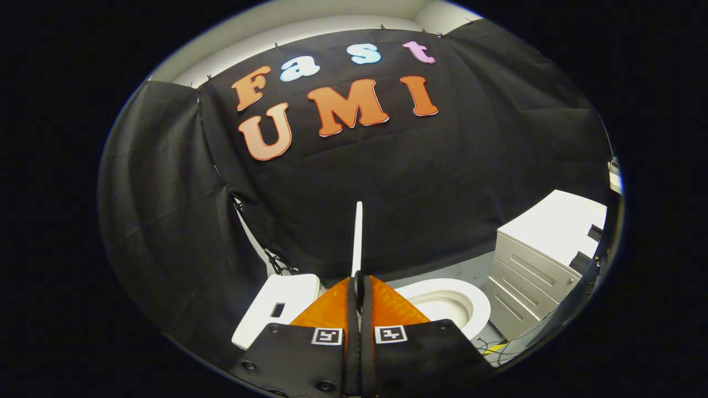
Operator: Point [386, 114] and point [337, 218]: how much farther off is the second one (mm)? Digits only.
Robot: 247
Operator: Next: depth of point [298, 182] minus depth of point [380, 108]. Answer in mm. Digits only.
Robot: 156
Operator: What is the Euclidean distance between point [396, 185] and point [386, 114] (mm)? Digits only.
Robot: 497
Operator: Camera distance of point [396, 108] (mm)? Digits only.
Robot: 912
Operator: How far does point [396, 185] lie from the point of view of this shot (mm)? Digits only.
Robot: 1082
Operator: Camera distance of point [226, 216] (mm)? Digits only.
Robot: 933
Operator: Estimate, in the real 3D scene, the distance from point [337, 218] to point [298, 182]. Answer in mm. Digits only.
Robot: 361
